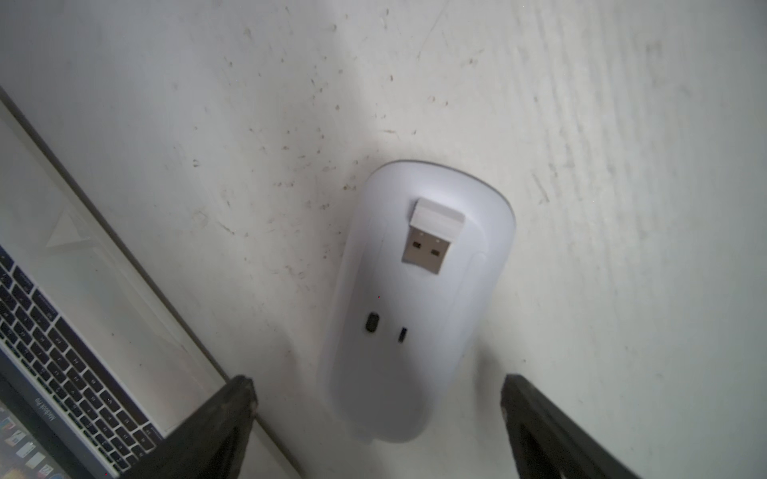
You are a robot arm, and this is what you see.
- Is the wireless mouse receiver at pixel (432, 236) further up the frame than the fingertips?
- Yes.
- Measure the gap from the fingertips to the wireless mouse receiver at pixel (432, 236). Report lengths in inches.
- 2.1 inches.
